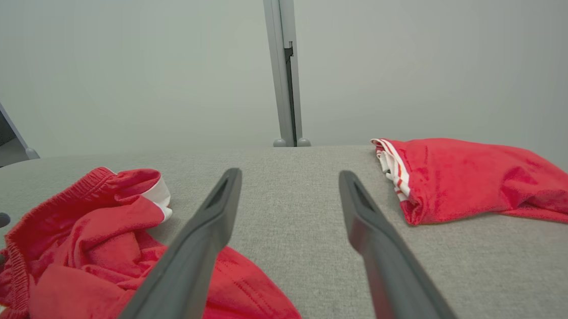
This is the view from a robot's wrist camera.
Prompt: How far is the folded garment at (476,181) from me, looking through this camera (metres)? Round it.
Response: about 0.25 metres

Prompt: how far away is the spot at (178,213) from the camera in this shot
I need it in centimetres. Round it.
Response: about 29 centimetres

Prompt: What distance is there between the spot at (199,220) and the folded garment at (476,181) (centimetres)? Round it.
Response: about 29 centimetres

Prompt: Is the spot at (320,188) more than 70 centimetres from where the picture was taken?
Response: no

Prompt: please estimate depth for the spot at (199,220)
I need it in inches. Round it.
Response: about 3 inches

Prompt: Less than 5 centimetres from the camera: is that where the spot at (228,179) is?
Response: no

